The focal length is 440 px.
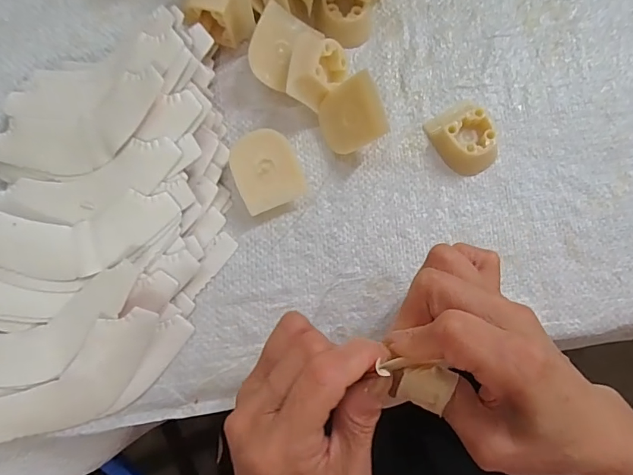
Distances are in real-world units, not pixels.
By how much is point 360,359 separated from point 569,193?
0.202 metres

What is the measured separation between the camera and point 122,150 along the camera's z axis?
0.265 metres

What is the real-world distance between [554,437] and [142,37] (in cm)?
29.1

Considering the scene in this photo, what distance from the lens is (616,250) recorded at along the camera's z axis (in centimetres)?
27.1

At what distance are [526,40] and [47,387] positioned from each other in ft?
1.208

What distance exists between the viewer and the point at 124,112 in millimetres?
262

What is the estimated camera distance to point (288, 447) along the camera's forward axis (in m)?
0.164

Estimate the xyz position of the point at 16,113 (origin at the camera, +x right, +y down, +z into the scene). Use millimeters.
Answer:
(-175, -72, 287)

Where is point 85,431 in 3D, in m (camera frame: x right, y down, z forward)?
(-0.131, 0.112, 0.263)

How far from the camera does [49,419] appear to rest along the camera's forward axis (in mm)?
256

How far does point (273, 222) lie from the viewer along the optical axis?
0.285 meters

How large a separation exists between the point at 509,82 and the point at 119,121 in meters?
0.248

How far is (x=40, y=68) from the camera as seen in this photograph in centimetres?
30.7

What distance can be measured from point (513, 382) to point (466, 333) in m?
0.026

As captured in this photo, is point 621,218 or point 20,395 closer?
point 20,395

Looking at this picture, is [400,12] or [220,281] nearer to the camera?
[220,281]

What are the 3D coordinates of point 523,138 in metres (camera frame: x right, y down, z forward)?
(0.142, -0.067, 0.290)

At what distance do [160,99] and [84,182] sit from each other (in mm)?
67

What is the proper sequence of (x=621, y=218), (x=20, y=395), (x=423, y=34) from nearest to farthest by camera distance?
(x=20, y=395)
(x=621, y=218)
(x=423, y=34)

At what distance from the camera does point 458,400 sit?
7.42 inches

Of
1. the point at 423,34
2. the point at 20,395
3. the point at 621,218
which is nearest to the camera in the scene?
the point at 20,395

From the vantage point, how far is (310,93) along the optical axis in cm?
27.4
